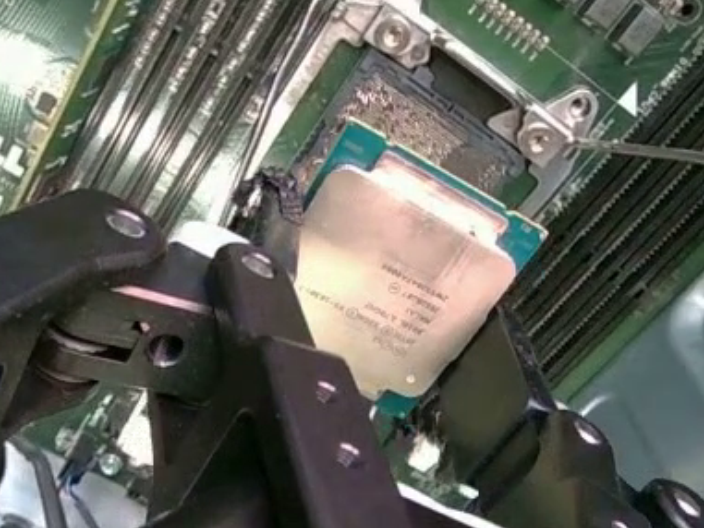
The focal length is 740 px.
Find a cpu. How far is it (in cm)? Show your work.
Location: (409, 281)
Edges: (301, 218), (479, 325)
Size in the image = sqrt((479 - 301)^2 + (325 - 218)^2) = 208 px
Real size: about 4.3 cm
Distance = focal length * real size / size in the image = 740 * 4.3 / 208 = 15.3 cm
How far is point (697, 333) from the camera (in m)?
0.208
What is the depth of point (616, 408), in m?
0.219
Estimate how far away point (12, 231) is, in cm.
9.2
